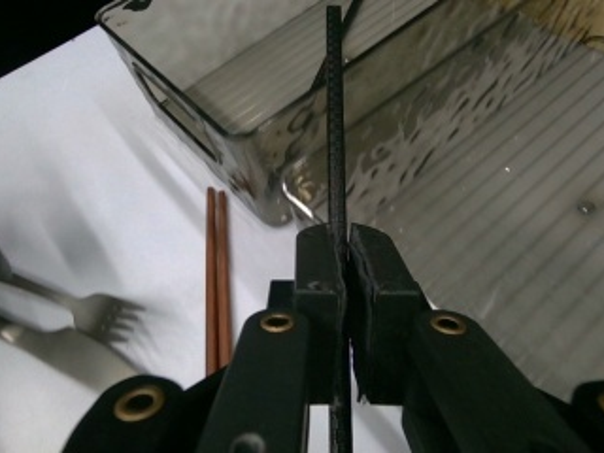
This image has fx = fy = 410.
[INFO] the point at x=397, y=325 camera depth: 73 mm.
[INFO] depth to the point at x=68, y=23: 411 mm.
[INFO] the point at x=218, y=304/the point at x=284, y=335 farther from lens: The point at x=218, y=304.
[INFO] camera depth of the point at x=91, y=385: 202 mm.
